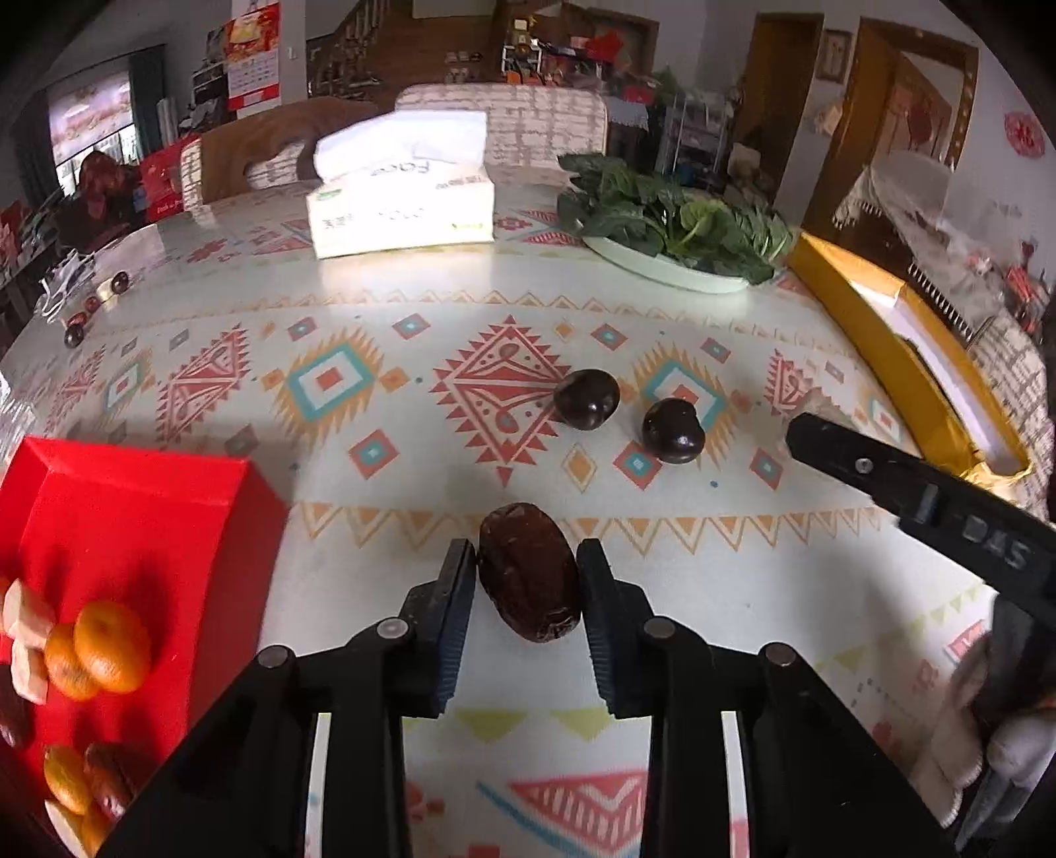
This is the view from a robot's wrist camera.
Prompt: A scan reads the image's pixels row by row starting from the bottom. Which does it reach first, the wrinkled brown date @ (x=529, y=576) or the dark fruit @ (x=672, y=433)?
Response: The wrinkled brown date

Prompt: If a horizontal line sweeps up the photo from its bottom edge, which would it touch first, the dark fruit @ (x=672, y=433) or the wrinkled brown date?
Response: The wrinkled brown date

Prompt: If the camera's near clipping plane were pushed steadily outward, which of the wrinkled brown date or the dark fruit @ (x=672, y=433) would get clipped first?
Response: The wrinkled brown date

